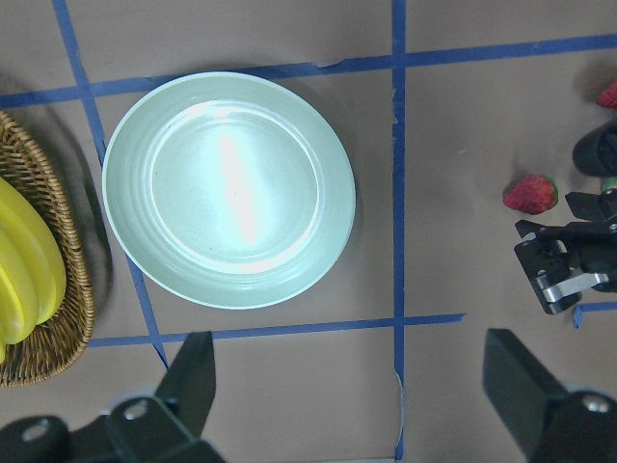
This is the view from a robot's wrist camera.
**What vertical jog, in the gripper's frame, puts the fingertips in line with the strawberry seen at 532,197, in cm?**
up 2.4

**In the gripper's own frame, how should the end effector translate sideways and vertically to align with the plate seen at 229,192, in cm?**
left 8.7; up 2.5

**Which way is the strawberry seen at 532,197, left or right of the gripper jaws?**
right

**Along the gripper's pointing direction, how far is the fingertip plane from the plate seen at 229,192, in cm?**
21.6

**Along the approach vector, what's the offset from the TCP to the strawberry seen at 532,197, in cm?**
20.2

